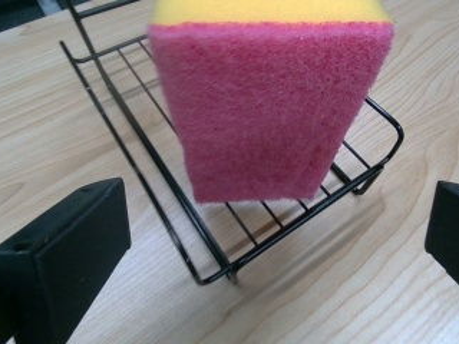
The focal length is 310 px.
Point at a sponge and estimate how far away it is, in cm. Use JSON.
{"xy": [268, 63], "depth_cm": 9.1}
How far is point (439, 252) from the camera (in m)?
0.09
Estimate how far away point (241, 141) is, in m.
0.12
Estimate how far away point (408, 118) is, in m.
0.26
